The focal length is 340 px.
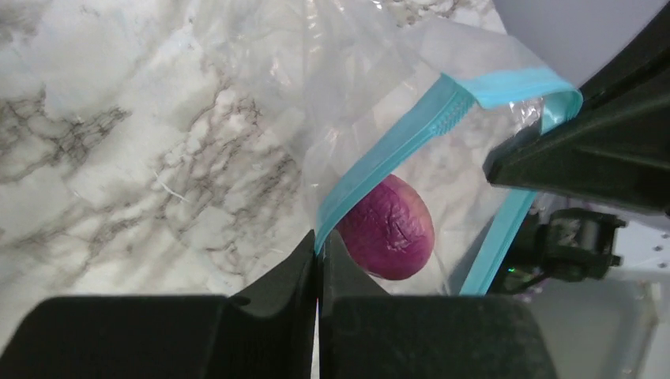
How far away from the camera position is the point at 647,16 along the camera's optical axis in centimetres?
49.1

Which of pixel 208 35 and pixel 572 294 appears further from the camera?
pixel 572 294

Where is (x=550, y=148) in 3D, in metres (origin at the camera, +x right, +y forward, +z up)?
(0.092, 0.147, 0.020)

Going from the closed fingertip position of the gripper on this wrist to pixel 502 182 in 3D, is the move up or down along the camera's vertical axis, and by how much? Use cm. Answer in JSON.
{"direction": "up", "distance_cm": 2.4}

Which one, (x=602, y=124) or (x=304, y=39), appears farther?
(x=304, y=39)

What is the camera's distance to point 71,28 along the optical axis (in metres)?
0.268

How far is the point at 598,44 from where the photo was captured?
21.53 inches

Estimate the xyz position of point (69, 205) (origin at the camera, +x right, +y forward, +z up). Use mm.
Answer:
(-207, 261, -9)

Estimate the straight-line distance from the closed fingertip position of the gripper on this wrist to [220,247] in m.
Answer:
0.198

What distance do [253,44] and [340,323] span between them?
36.2cm

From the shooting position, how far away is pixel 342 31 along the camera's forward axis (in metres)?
0.399

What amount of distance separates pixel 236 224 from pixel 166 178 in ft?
0.243

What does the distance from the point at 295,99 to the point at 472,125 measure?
288 millimetres

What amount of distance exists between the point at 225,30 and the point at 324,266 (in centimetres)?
31.0

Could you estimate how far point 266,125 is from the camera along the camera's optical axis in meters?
0.347

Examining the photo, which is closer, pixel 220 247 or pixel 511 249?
pixel 220 247

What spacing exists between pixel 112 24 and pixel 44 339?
0.336 meters

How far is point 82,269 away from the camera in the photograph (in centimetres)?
26.3

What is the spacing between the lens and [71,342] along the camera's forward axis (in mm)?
31

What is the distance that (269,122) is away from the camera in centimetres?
34.9

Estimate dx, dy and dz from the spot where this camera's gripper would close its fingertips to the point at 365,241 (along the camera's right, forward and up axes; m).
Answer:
(0.021, 0.027, -0.006)

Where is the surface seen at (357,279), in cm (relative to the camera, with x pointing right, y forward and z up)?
(0.5, 8.9, -2.2)

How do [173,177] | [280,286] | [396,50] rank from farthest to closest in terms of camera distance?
1. [396,50]
2. [173,177]
3. [280,286]

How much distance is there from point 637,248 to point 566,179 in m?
0.335

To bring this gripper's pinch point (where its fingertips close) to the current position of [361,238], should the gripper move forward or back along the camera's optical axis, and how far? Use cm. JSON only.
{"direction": "forward", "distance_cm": 2.7}

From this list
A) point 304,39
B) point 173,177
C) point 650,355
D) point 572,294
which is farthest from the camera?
point 650,355

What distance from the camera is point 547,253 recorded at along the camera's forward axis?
42.9 cm
